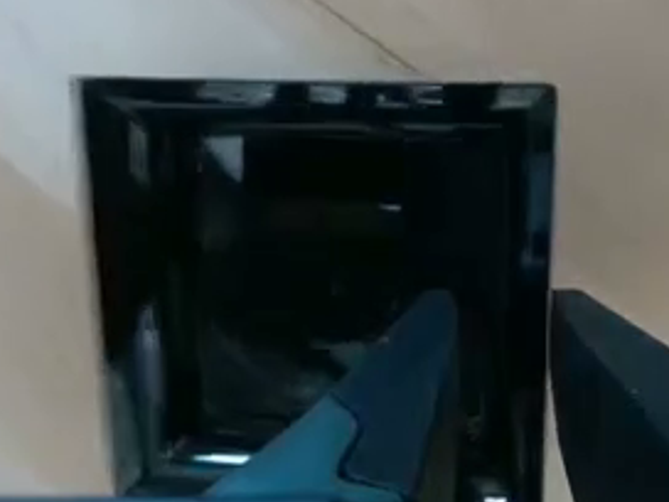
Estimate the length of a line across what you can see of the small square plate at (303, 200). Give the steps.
True span ~ 6.3 cm
Edge pixels: (101, 308), (546, 313)
Apparent span = sqrt((546 - 101)**2 + (313 - 308)**2) = 445 px
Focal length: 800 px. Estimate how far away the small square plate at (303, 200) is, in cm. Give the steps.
Distance = focal length * true span / apparent span = 800 * 6.3 / 445 = 11.3 cm
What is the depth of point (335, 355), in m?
0.12
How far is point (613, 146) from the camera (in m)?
0.11
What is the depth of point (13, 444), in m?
0.14
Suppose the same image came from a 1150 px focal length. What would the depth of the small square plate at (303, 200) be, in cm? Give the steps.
Distance = focal length * true span / apparent span = 1150 * 6.3 / 445 = 16.3 cm
